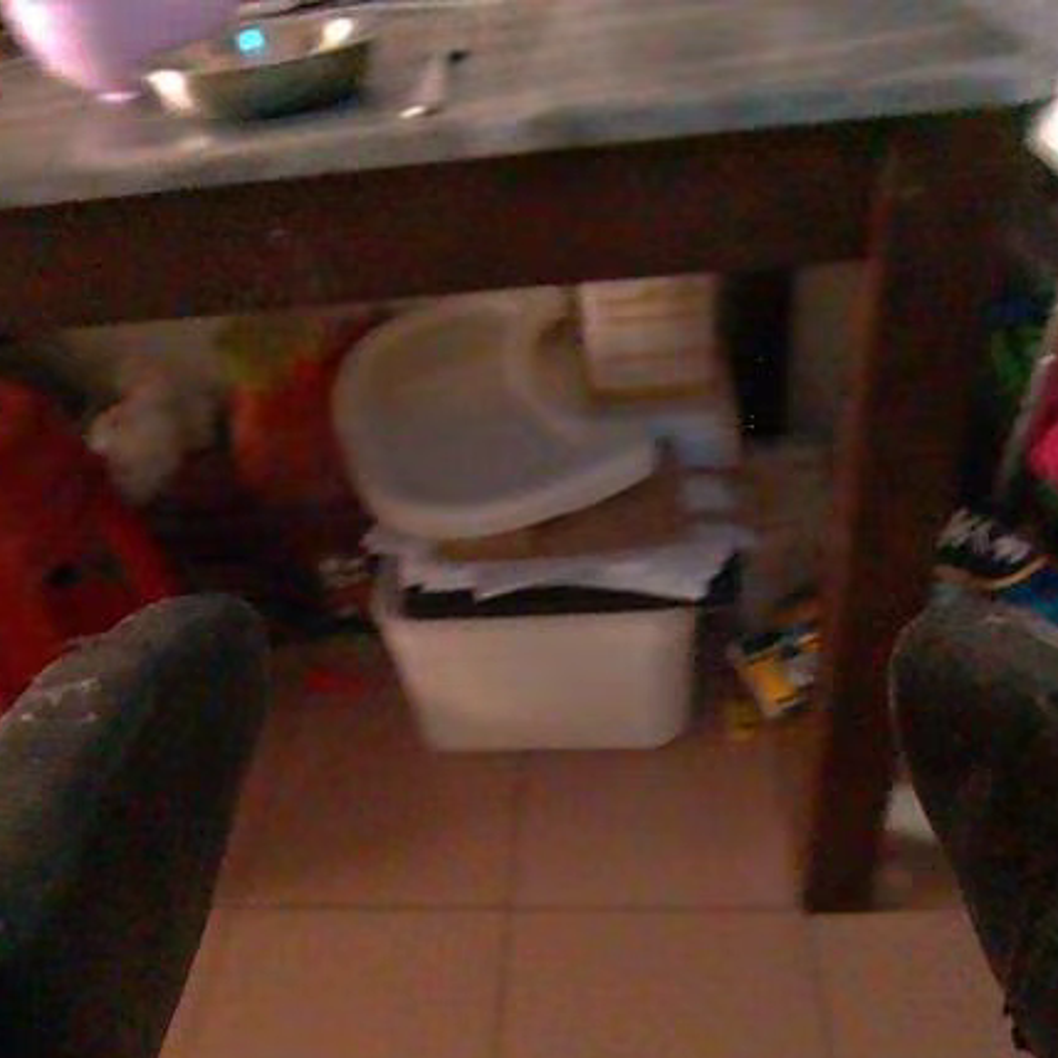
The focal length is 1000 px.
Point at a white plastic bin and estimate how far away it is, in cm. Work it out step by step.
Pixel: (547, 681)
Endpoints: (391, 653), (689, 695)
Size in pixels = √((689 - 391)² + (695 - 653)²) = 301 px
Real size ≈ 31.1 cm
Depth = focal length × real size / size in pixels = 1000 × 31.1 / 301 = 103.3 cm
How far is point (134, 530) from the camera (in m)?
0.987
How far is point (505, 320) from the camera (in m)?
1.128
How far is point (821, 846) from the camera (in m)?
0.879
